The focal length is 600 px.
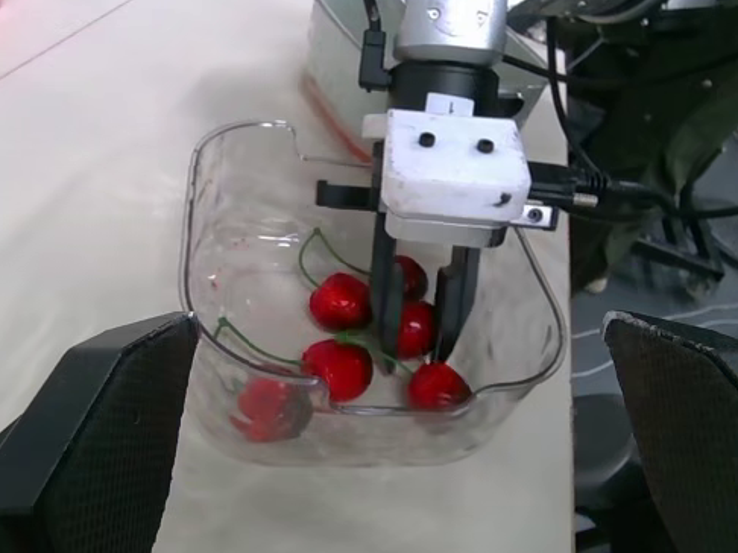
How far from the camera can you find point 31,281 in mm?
273

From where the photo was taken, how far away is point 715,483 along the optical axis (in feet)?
0.24

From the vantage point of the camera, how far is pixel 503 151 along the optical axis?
0.20m

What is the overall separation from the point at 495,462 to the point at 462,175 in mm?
145

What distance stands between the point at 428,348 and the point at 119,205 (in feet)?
0.61

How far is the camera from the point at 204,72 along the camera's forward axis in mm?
447

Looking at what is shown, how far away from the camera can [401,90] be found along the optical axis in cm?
24.9

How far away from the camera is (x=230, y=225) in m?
0.33

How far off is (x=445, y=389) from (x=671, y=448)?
0.18 m

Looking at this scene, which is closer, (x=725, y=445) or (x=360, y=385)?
(x=725, y=445)

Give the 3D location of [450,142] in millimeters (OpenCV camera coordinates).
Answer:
(27, -45, 201)

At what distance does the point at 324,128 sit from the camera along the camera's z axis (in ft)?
1.42

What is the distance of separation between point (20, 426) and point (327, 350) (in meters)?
0.21

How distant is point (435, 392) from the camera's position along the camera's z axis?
26.1cm

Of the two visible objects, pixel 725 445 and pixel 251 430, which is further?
pixel 251 430

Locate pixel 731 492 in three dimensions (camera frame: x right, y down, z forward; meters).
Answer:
(0.043, 0.026, 0.071)

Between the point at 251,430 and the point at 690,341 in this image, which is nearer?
the point at 690,341

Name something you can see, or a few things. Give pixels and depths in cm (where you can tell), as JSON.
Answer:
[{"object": "clear bowl", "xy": [196, 213]}, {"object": "colander", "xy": [327, 102], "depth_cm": 41.8}]
